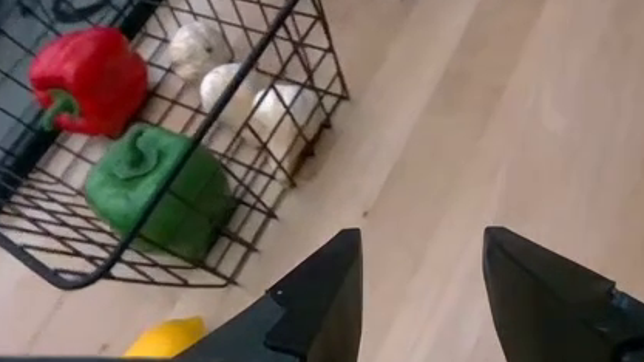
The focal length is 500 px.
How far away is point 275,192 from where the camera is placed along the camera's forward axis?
1.173 feet

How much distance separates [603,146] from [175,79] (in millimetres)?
342

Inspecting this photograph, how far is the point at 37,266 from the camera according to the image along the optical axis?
0.781 feet

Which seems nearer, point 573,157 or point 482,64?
point 573,157

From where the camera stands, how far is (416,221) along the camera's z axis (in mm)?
311

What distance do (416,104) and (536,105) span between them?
3.19 inches

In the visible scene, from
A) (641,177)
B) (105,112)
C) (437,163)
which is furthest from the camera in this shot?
(105,112)

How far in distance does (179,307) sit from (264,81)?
181 millimetres

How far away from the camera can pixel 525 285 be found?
0.257 feet

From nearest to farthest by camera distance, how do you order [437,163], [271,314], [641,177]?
1. [271,314]
2. [641,177]
3. [437,163]

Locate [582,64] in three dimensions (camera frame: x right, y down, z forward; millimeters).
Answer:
(173, -77, 313)

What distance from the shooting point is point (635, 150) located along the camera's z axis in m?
0.278

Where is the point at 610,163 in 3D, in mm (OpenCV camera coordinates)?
(172, -10, 281)

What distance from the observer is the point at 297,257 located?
330 millimetres

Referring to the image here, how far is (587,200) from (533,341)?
0.234m

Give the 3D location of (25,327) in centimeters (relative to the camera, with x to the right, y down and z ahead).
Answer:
(-21.5, 10.6, 38.9)

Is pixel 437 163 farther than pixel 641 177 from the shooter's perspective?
Yes

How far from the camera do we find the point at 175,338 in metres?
0.293

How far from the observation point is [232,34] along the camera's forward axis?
0.445 metres

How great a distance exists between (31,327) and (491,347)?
0.326 m

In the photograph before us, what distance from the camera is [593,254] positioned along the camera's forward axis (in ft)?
0.866

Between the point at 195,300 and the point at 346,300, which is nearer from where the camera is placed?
the point at 346,300

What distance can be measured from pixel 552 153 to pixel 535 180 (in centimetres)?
2.1
